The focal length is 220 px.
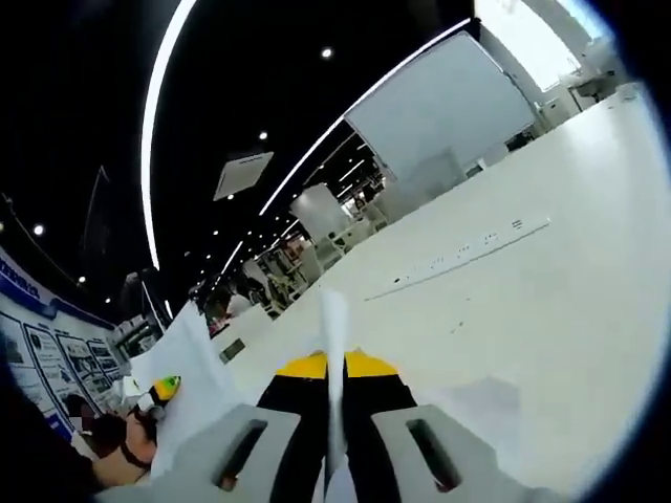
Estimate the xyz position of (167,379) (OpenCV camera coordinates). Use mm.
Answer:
(-241, 179, 207)

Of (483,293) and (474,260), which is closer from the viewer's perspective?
(483,293)

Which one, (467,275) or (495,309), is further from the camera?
(467,275)

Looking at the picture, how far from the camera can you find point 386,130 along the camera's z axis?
96.8 cm

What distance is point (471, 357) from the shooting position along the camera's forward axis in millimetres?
117

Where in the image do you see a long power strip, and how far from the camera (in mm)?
[461,254], 259 mm

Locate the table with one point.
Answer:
(566, 252)

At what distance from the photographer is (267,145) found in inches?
133.30

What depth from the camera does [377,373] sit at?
86 millimetres

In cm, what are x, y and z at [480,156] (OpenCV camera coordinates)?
(70.0, -47.5, 82.3)

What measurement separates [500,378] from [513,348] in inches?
0.91

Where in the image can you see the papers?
(336, 347)

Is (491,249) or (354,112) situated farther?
(354,112)

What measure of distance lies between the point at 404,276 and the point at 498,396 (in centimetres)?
26.7

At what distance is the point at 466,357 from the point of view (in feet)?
0.40

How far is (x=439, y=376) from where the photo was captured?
0.404 ft

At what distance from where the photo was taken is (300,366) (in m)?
0.10

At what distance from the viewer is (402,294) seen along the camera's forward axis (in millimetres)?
287

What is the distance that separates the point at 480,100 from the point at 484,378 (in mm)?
1200

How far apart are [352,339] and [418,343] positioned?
0.354ft
